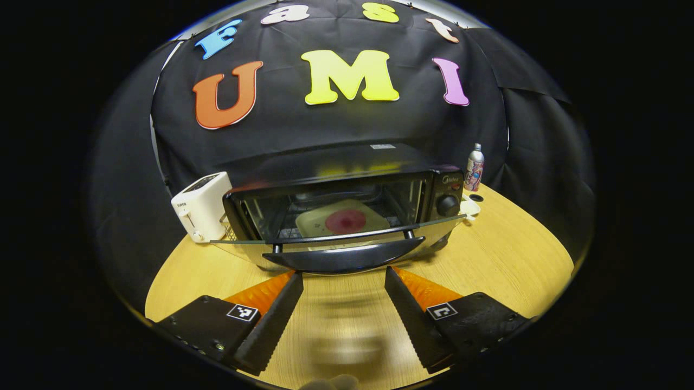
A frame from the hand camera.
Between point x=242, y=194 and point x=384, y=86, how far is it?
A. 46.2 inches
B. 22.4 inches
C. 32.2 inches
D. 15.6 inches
B
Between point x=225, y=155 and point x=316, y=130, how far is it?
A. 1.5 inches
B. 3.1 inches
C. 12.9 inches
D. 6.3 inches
C
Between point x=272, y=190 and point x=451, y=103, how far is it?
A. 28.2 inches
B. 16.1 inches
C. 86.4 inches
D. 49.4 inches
A
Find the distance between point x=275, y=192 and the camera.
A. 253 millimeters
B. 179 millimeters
B
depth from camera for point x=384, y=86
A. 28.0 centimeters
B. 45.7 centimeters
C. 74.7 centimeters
B
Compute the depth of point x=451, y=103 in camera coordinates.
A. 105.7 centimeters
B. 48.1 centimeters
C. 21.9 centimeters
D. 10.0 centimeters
B
